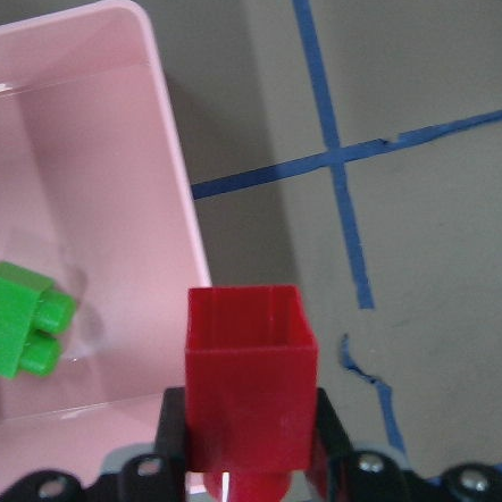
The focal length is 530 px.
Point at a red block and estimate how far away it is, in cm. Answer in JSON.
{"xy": [249, 370], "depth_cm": 12.5}
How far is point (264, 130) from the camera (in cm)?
33.7
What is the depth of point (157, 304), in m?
0.358
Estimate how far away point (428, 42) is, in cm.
32.4
